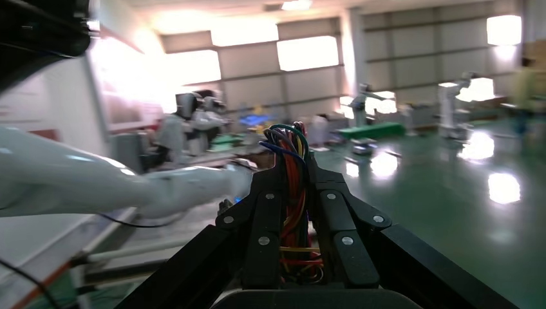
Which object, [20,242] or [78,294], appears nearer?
[78,294]

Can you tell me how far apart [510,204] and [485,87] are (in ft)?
19.050

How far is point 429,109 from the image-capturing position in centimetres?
728.2

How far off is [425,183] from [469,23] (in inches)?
222.05

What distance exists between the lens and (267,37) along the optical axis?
7.080 m

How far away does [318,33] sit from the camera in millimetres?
7144

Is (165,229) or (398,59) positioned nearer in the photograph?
(165,229)

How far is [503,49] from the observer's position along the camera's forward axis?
721.0 centimetres

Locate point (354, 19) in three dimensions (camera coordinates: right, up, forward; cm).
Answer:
(192.9, 336.0, 679.0)

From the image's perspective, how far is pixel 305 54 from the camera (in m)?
7.235

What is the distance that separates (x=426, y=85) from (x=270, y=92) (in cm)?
416.9

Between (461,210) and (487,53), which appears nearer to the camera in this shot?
(461,210)

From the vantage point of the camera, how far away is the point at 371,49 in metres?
7.185

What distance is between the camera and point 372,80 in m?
7.352

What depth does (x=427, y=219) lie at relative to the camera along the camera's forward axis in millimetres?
3005

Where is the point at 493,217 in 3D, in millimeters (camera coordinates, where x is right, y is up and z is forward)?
(2215, -611, 2820)

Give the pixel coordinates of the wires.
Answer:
[293,194]

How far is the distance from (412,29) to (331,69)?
2256 mm
